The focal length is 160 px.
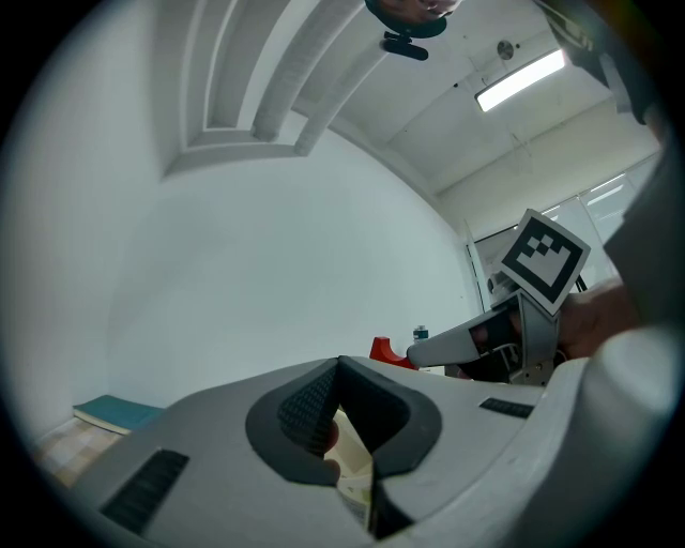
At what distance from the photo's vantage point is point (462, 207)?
91.59 inches

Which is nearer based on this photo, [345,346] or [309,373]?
[309,373]

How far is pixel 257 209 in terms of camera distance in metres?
0.527

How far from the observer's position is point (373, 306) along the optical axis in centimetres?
71.7

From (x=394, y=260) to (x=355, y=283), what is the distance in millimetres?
354

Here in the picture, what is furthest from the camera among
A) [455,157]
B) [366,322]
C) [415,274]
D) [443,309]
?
[455,157]

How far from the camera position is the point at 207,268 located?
15.25 inches

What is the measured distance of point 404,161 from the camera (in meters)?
2.139

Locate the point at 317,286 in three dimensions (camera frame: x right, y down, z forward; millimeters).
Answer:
(-95, 45, 583)

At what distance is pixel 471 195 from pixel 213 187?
11.096ft

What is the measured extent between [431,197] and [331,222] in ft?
8.650

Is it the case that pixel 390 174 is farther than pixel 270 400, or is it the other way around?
pixel 390 174

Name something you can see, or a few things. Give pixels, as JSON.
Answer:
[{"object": "red block", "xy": [387, 351]}]

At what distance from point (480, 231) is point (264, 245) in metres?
3.006

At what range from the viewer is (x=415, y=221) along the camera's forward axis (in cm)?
131.6

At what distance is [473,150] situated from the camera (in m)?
1.755

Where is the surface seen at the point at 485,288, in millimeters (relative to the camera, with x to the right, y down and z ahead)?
(2266, 230, 2079)

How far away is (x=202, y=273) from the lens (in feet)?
1.237
